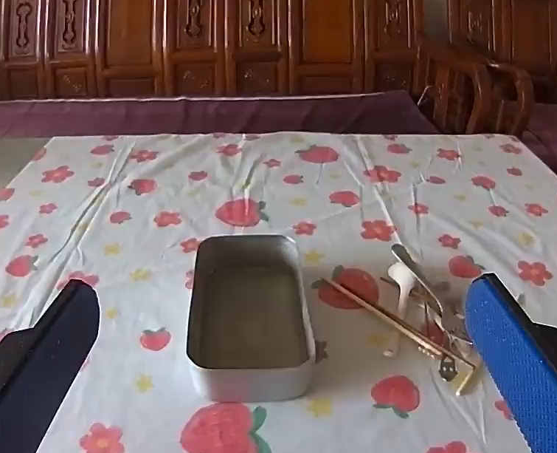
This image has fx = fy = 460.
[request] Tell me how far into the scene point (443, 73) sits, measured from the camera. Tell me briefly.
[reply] Roughly 1.24 metres from the viewpoint.
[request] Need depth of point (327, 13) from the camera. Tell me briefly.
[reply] About 1.44 metres from the camera.
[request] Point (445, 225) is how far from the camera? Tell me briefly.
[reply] Estimated at 0.68 metres.
